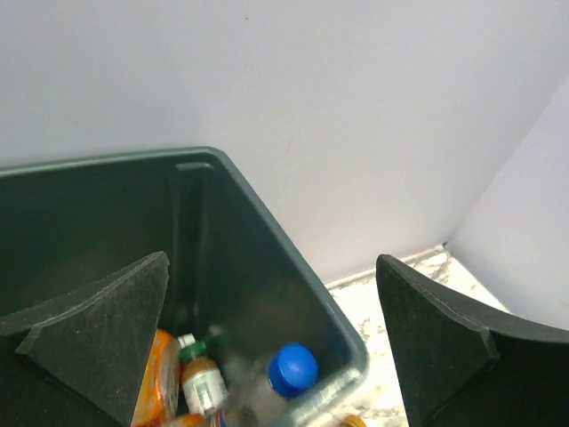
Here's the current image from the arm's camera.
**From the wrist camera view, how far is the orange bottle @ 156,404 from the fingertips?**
About 0.290 meters from the orange bottle @ 156,404.

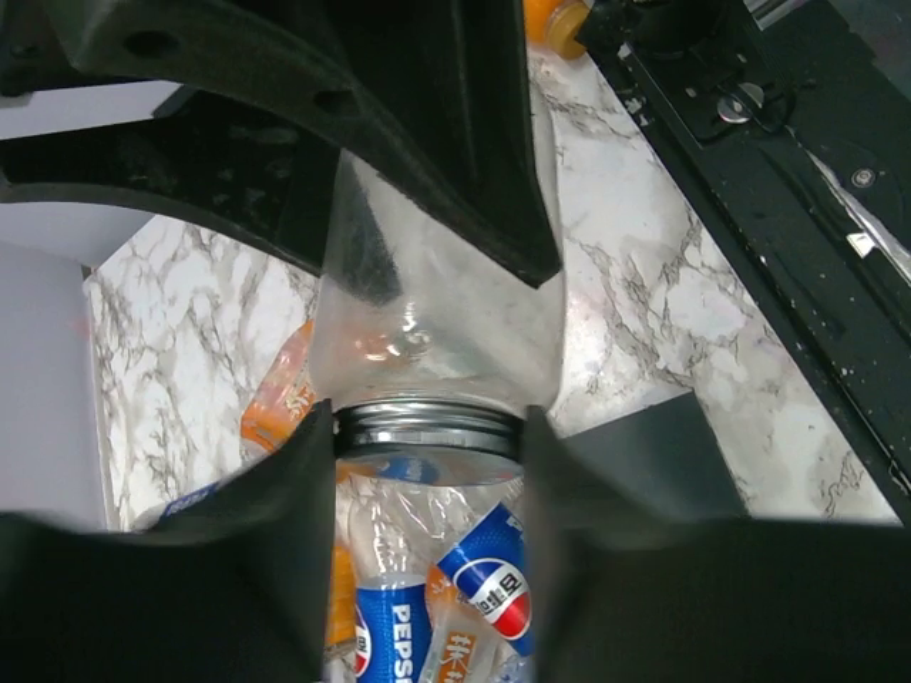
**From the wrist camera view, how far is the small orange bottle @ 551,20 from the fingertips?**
About 0.426 meters from the small orange bottle @ 551,20.

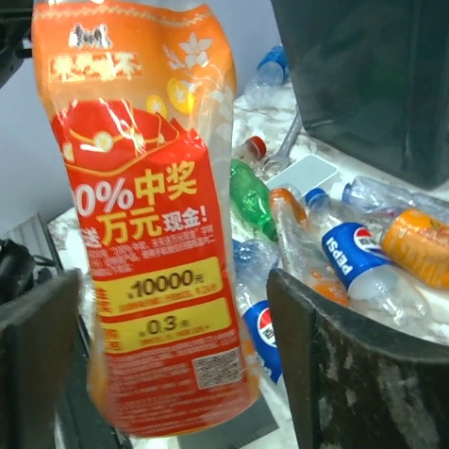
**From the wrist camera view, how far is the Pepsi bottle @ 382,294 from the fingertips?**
About 0.310 meters from the Pepsi bottle @ 382,294.

